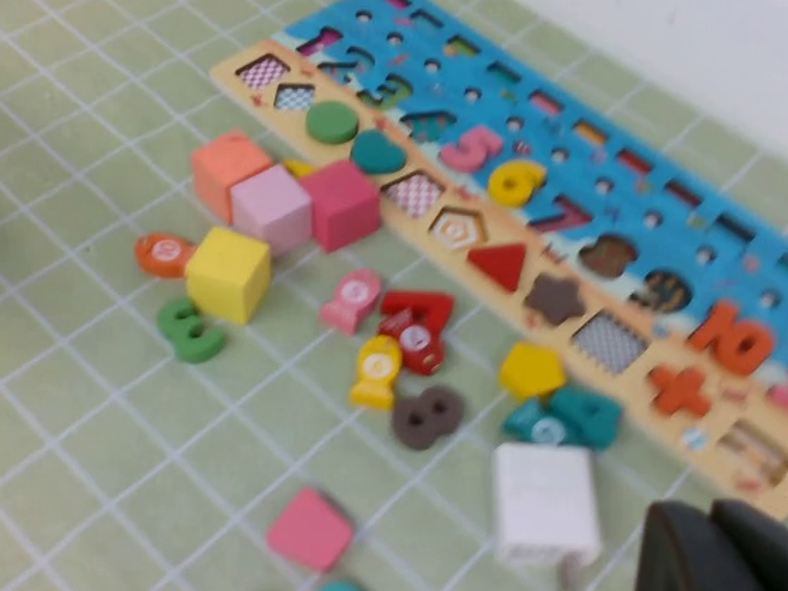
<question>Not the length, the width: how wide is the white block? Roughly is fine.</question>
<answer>To grasp the white block, the gripper must open about 5 cm.</answer>
